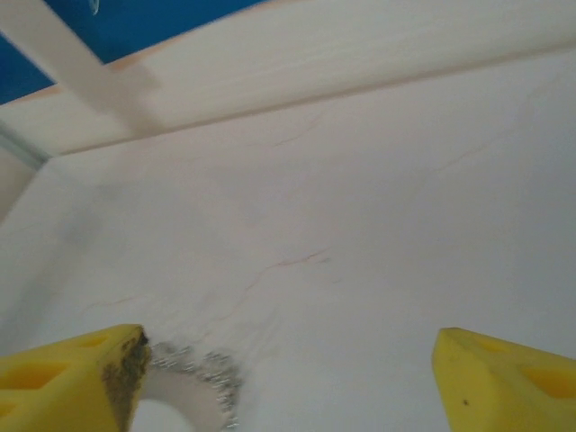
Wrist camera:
The approach depth from the fingertips to the keys seen at (200, 371) is about 6 inches.
Compared with the jaws, the keys seen at (200, 371) is off to the left.
